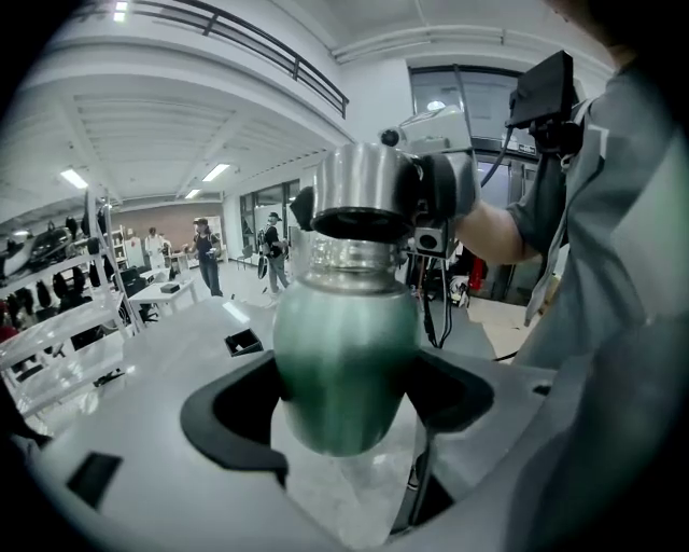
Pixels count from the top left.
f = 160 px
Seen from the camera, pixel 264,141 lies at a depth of 221 cm.
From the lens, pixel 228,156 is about 247 cm away.
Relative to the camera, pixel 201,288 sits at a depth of 339 cm.
